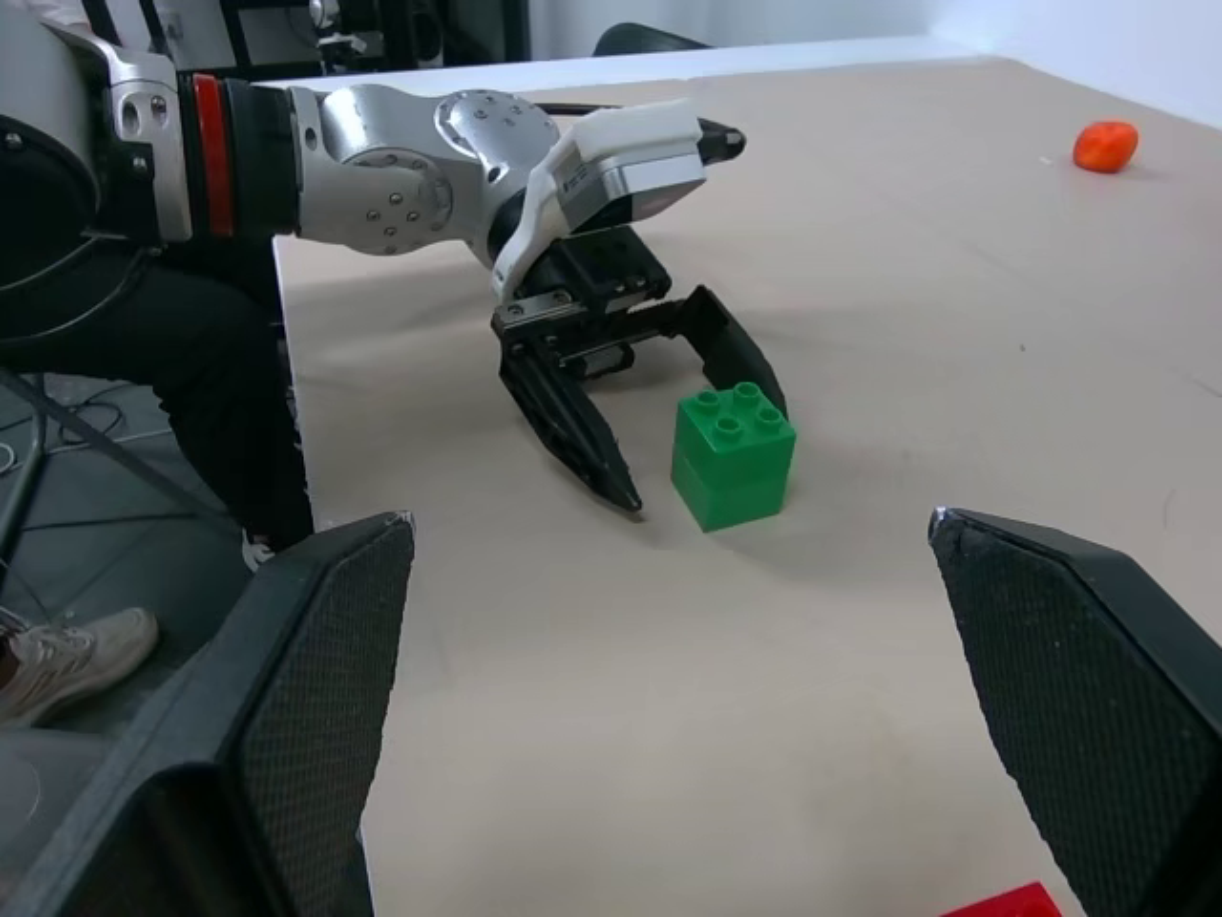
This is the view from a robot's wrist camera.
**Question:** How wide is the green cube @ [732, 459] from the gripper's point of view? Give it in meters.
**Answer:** 0.043 meters

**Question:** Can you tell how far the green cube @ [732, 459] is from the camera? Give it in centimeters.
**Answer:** 24.4 centimeters

